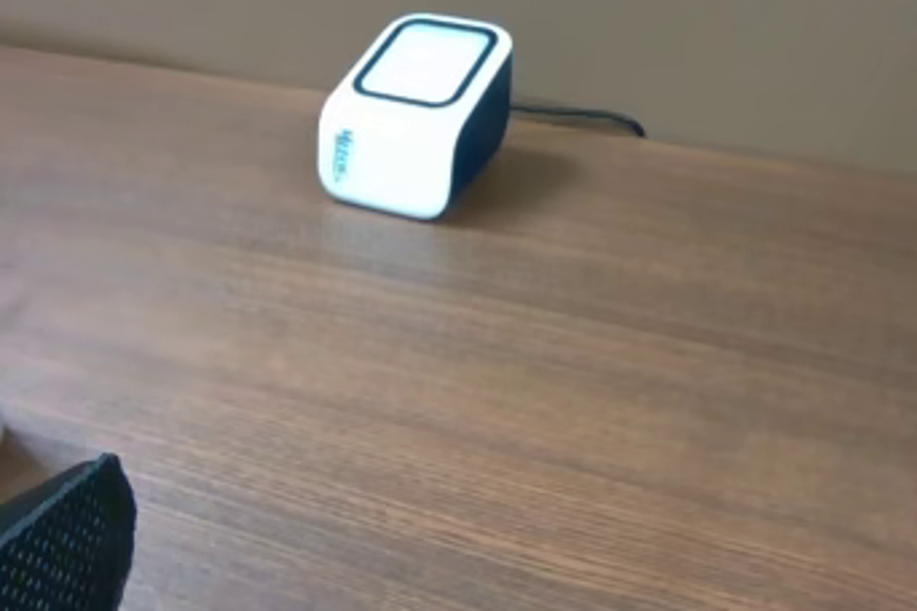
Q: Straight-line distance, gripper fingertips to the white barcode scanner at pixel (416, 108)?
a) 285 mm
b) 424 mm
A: b
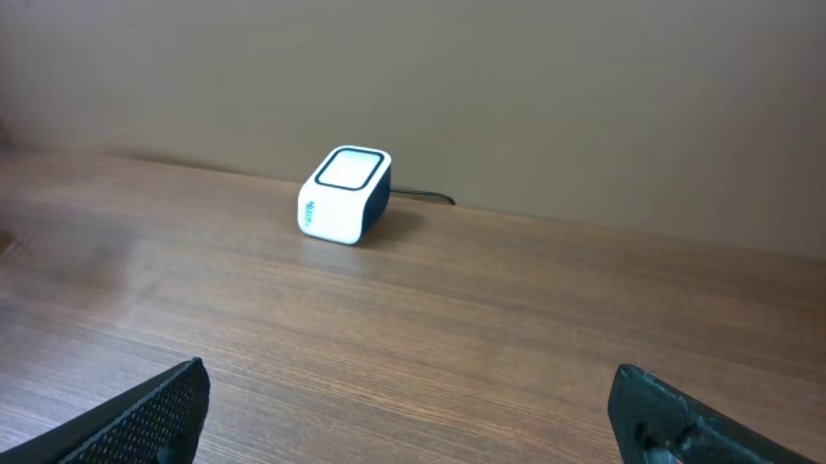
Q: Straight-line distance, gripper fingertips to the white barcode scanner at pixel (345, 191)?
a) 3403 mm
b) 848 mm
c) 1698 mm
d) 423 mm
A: d
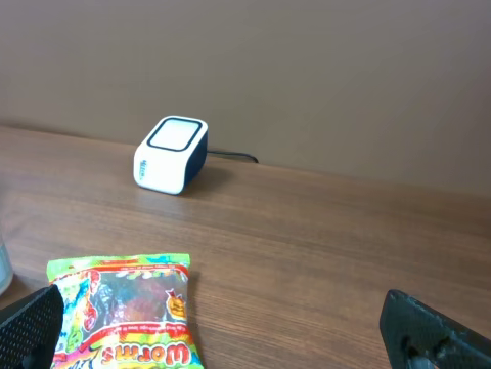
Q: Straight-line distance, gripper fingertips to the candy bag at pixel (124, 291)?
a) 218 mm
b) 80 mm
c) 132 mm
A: a
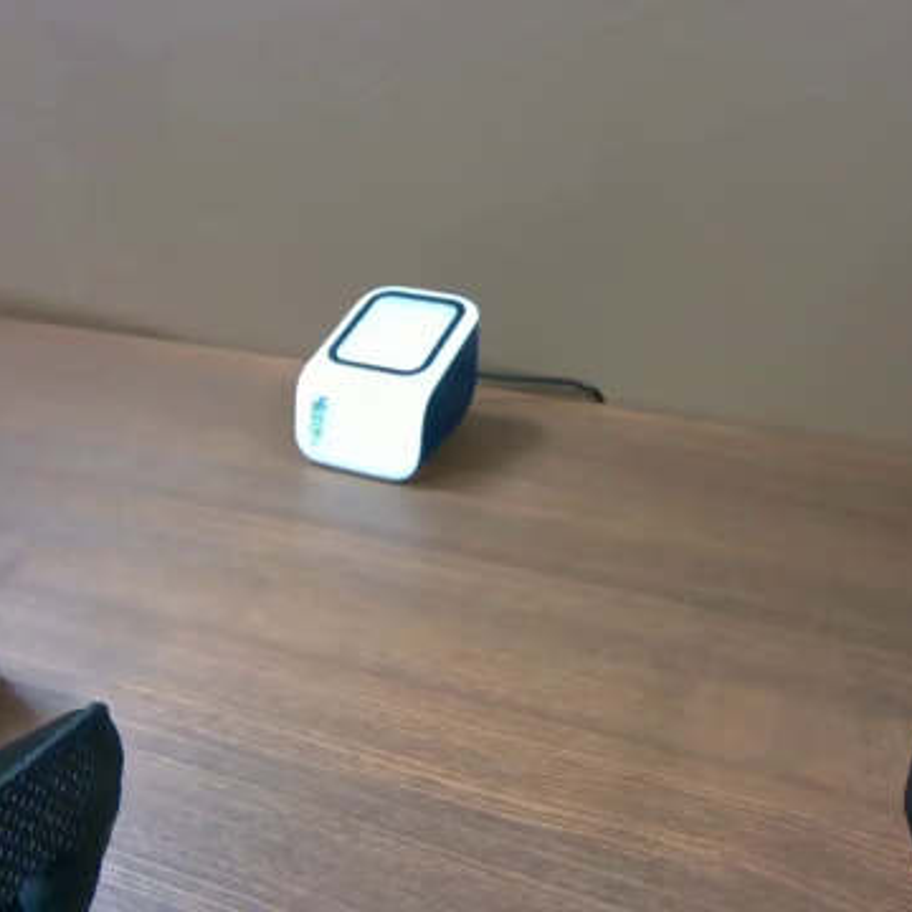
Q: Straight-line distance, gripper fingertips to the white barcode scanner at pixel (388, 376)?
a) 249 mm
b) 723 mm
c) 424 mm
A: c
